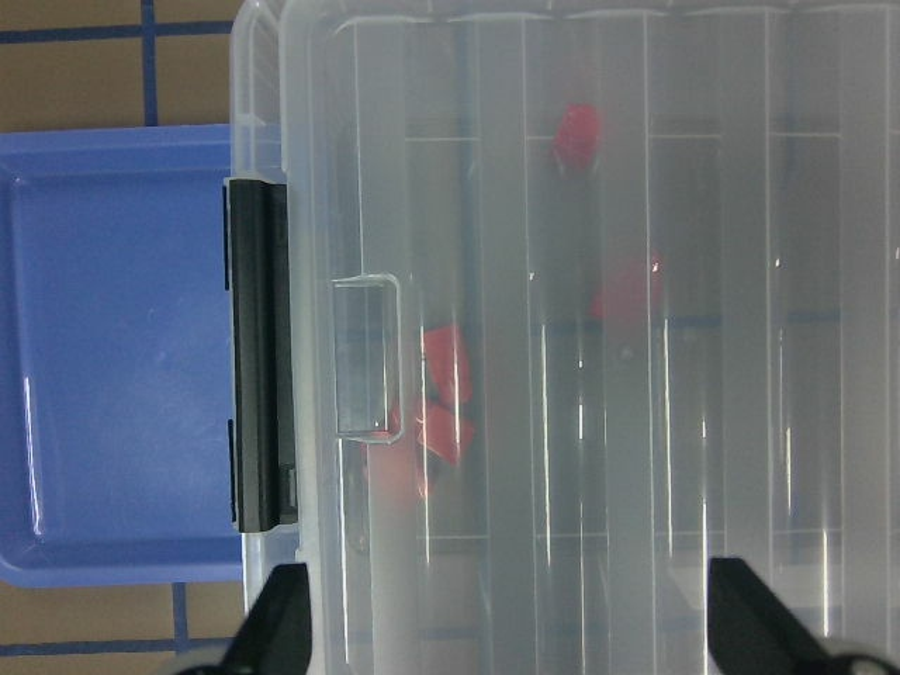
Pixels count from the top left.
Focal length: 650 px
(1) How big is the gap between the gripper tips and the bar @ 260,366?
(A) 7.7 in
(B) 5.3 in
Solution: A
